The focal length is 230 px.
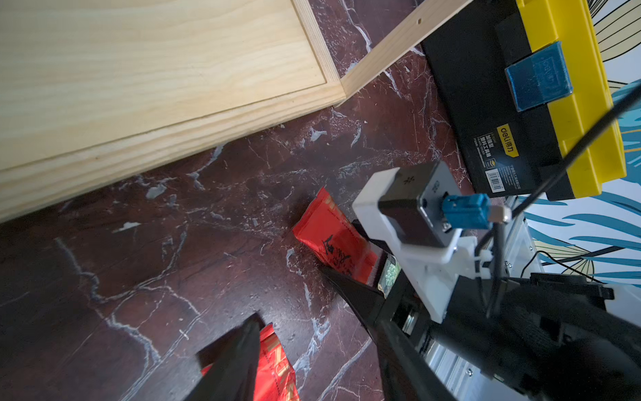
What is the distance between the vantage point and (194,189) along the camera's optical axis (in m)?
0.18

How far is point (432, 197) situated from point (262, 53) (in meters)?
0.18

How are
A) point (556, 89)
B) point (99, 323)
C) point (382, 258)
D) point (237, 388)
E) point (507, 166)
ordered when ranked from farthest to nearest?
1. point (507, 166)
2. point (556, 89)
3. point (382, 258)
4. point (99, 323)
5. point (237, 388)

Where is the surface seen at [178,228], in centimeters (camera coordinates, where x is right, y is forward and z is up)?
(-10.5, 16.7, -1.9)

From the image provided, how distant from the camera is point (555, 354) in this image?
0.393 feet

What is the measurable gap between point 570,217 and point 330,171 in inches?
26.00

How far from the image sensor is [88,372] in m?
0.13

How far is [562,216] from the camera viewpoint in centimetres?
56.3

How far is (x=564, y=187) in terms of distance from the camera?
1.152 feet

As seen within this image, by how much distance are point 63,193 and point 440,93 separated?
20.21 inches

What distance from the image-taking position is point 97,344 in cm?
13.5

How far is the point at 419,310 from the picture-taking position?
0.15 meters

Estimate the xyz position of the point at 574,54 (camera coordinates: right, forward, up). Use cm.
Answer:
(32.4, 29.7, 17.5)

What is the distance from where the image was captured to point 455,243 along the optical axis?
12.1 centimetres

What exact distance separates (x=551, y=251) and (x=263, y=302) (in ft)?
2.56

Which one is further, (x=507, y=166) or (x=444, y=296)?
(x=507, y=166)

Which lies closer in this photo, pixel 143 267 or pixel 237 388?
pixel 237 388

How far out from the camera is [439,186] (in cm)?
11.8

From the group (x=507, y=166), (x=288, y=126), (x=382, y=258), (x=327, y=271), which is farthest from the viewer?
(x=507, y=166)

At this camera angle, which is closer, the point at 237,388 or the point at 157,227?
the point at 237,388

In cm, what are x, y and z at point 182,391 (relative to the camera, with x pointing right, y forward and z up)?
(-9.5, 15.5, -12.3)

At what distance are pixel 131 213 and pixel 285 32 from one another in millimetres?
197

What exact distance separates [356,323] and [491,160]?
14.47 inches
